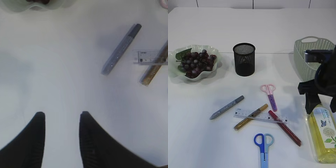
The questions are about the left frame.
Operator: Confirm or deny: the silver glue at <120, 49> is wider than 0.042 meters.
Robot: Nope.
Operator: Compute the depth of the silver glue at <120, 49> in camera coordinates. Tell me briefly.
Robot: Seen from the camera, the silver glue at <120, 49> lies at a depth of 357 millimeters.
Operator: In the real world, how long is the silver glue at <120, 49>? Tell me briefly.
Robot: The real-world length of the silver glue at <120, 49> comes to approximately 129 millimeters.
